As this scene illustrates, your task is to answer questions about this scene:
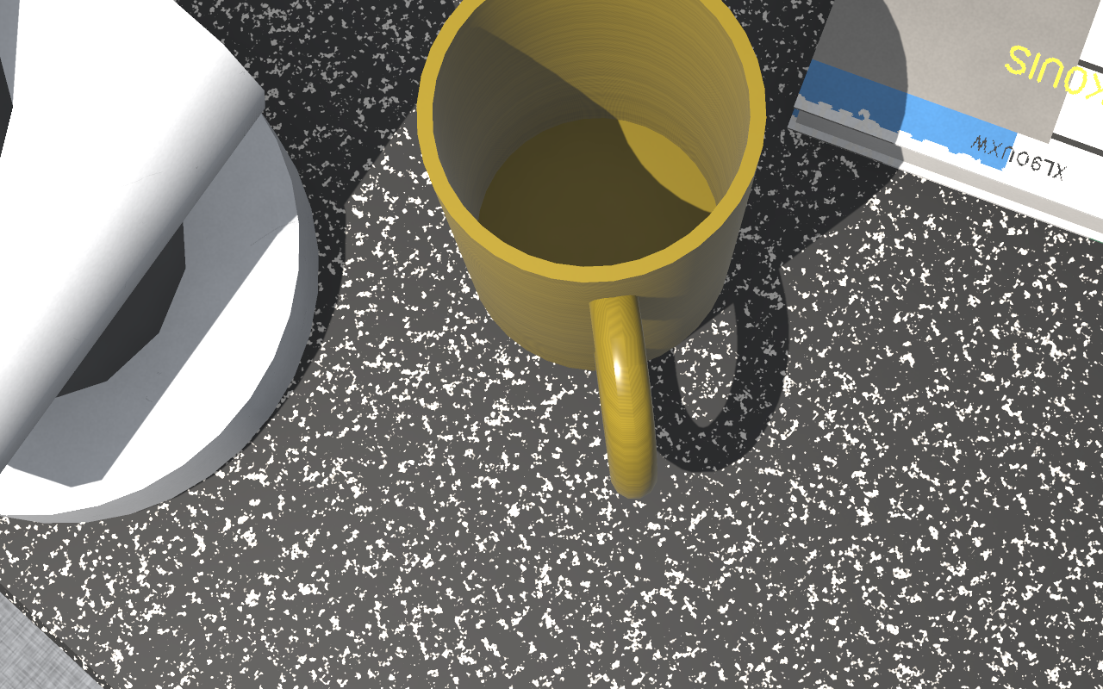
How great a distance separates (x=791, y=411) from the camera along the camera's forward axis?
44.1cm

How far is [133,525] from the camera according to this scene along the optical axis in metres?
0.443

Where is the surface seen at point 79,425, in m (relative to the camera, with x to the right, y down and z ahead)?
(-0.108, 0.019, 0.412)

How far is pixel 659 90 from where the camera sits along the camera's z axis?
415mm

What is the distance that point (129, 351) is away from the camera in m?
0.409

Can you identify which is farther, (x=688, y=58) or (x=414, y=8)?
(x=414, y=8)

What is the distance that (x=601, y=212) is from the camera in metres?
0.447

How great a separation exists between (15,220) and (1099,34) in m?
0.260

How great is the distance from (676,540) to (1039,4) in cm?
15.6

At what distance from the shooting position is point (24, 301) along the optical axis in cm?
32.3

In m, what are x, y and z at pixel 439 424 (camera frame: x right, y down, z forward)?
(-0.028, 0.020, 0.444)

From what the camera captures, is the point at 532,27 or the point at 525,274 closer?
the point at 525,274

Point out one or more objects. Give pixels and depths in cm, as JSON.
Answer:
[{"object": "mug", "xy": [595, 181], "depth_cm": 44.8}]

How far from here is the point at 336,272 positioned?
0.451 m

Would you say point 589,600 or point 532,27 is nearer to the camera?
point 532,27

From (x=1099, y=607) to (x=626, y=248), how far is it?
143 mm

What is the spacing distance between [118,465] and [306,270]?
6.3 cm

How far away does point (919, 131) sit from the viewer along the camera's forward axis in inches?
17.01
